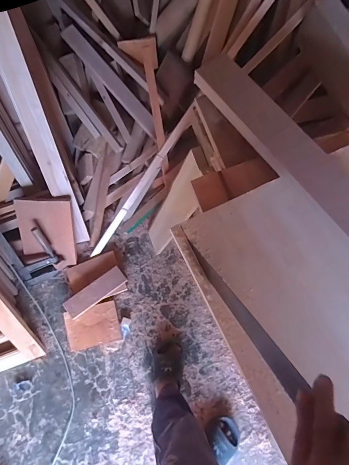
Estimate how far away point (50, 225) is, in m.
1.176
